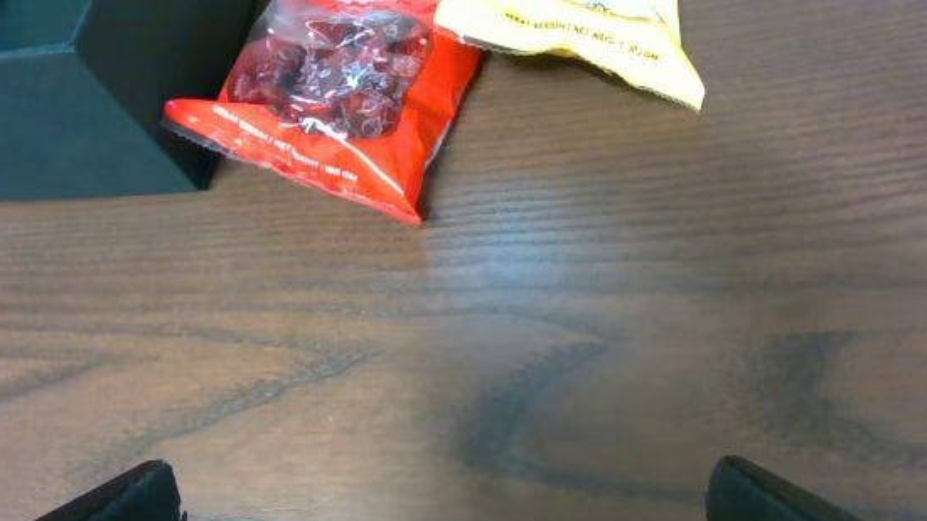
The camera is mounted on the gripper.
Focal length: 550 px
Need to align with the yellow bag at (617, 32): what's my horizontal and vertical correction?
right by 69 millimetres and up by 78 millimetres
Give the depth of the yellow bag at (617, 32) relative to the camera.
~209 millimetres
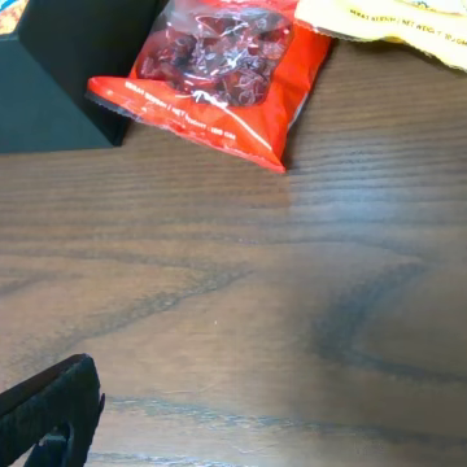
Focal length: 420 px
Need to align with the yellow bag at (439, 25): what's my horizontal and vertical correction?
right by 70 millimetres and up by 78 millimetres
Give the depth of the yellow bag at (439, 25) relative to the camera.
~209 millimetres
